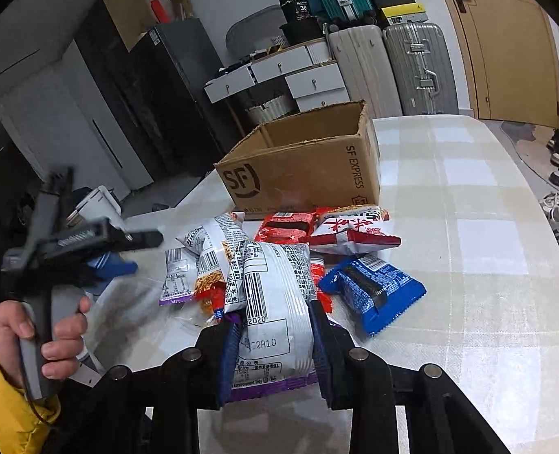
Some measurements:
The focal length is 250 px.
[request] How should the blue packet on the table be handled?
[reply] Grip it gently by an edge so that its contents aren't crushed and the wrapper doesn't tear.
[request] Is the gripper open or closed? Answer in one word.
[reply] Closed
[request] How far is the open cardboard box at (303,168) from where the picture was taken? Roughly is fine.
[reply] 30 cm
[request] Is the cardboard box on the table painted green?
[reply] No, the cardboard box is brown.
[request] Looking at this photo, what's the depth of the silver snack bag at (276,302)? Roughly is fine.
[reply] 11 cm
